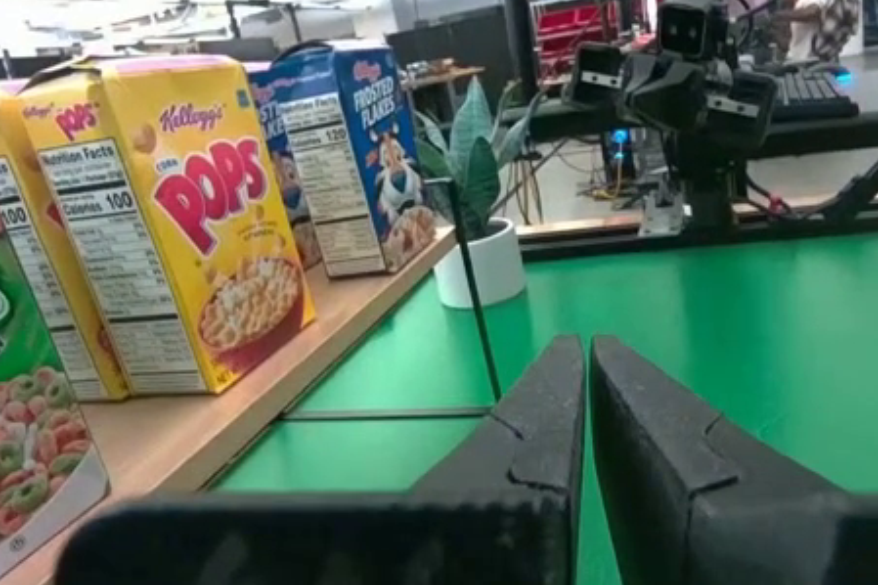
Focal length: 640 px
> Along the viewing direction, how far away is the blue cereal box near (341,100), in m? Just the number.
0.319
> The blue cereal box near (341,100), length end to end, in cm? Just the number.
12.3
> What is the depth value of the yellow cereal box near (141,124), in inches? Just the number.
8.6
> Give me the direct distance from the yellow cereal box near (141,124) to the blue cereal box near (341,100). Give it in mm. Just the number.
114
